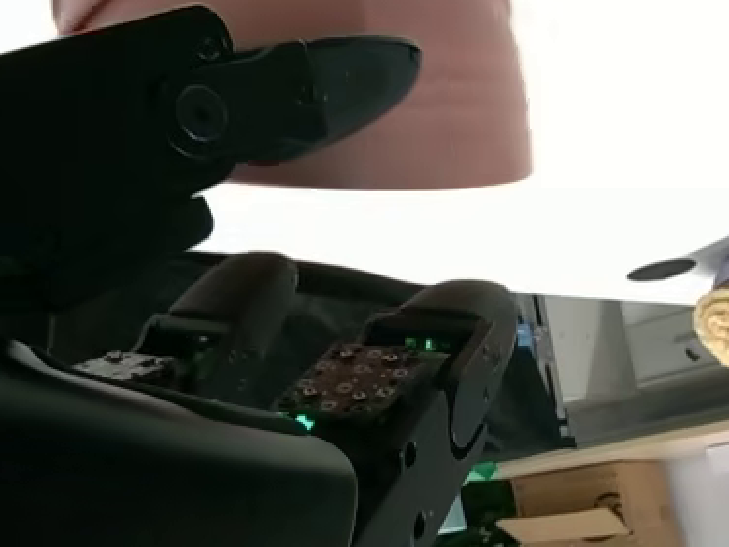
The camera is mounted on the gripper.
sensor-to-point at <36, 526> distance (centimeters)	7
more distant: the point at <567, 467> or the point at <442, 268>	point at <567, 467>
more remote of the point at <593, 350> and the point at <692, 424>	point at <593, 350>
